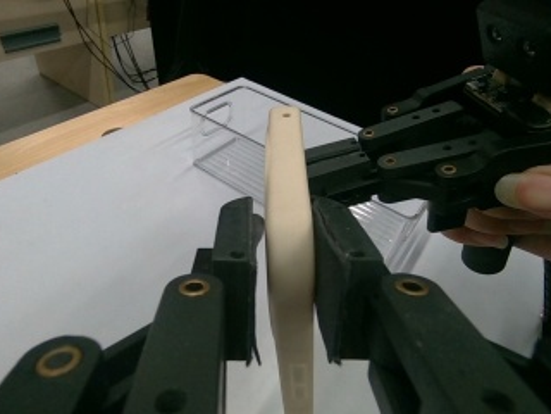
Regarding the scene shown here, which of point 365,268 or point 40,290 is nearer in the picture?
point 365,268

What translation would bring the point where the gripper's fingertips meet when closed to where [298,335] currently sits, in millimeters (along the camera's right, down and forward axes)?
(6, 24, -23)

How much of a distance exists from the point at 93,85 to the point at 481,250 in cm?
177.6

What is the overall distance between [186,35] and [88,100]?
65.3 centimetres

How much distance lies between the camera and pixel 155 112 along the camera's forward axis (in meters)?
0.559

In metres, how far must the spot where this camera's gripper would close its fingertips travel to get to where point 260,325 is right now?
0.207

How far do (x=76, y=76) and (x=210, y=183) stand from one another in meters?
1.613

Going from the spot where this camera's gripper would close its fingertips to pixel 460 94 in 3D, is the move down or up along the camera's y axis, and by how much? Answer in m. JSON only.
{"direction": "up", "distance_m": 0.062}

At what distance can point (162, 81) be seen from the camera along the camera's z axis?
1520mm

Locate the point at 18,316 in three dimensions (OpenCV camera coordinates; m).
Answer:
(-0.198, 0.084, 0.269)

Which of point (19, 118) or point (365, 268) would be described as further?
point (19, 118)

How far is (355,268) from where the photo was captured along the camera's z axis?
67mm

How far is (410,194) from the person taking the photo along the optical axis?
15.8 centimetres

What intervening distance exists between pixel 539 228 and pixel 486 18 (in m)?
0.100

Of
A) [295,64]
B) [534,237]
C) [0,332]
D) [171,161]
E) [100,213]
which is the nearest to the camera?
[534,237]

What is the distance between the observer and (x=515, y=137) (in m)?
0.150

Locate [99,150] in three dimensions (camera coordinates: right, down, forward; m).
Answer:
(-0.215, -0.068, 0.437)

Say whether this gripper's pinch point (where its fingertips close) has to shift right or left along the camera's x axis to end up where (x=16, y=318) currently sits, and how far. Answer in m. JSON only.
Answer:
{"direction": "left", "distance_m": 0.198}

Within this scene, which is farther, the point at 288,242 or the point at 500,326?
the point at 500,326

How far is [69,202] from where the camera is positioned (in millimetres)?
367

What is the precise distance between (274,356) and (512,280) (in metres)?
0.250

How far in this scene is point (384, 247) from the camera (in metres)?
0.380

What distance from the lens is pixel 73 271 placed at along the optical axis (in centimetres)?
30.7

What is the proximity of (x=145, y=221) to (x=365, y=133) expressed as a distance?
0.831 feet

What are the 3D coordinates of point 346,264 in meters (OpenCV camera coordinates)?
(0.012, 0.010, 0.067)

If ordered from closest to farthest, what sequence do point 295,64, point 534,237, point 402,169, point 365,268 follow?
point 365,268
point 402,169
point 534,237
point 295,64

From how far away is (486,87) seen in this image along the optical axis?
0.176 metres
